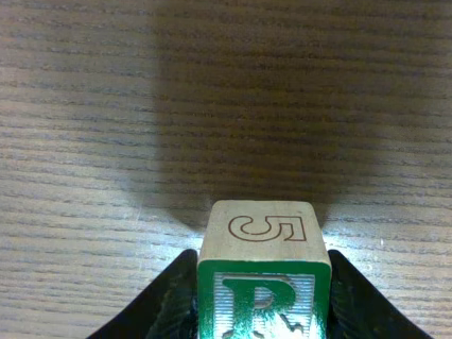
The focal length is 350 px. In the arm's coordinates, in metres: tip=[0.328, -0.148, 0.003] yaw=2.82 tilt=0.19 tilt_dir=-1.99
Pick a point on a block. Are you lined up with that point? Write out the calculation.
Block: at (265, 268)
Where the gripper would land: (253, 270)
Error right in the picture ≈ 0.002 m
Error up in the picture ≈ 0.013 m
Picture right, in the arm's axes = (cos(yaw), sin(yaw)) = (cos(2.82), sin(2.82)) = (-0.949, 0.316)
Picture up, in the arm's axes = (-sin(yaw), cos(yaw)) = (-0.316, -0.949)
Move = error right * picture right + error up * picture up = 0.002 * (-0.949, 0.316) + 0.013 * (-0.316, -0.949) = (-0.006, -0.012) m
Goal = tip + move = (0.328, -0.148) + (-0.006, -0.012) = (0.322, -0.160) m
Length of the move = sqrt((-0.006)^2 + (-0.012)^2) = 0.013 m
Lined up (within 0.02 m)? 0.013 < 0.02, so yes
